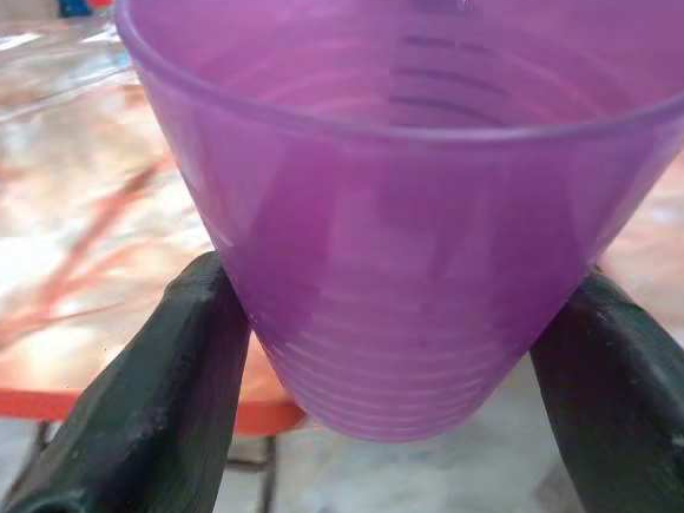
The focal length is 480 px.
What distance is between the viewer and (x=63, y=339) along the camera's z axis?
19.9cm

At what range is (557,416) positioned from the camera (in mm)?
76

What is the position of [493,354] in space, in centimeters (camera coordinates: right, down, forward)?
(2.3, 1.5, 7.2)

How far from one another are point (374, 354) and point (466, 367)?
0.016m

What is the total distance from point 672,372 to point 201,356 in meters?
0.061

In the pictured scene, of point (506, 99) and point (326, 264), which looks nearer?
point (326, 264)

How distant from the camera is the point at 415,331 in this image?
2.43 inches

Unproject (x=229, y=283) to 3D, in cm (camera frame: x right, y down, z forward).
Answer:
(-1.8, 0.4, 7.7)

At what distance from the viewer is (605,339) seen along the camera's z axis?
0.064 meters

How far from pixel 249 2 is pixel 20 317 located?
201mm

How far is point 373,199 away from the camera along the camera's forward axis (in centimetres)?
5.0

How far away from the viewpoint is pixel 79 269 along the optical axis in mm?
234

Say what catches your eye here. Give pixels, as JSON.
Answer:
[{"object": "cup", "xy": [410, 209]}]

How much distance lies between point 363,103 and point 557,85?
35mm

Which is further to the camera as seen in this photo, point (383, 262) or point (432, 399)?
point (432, 399)

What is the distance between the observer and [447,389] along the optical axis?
7.8 centimetres

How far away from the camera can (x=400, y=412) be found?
8.5 cm
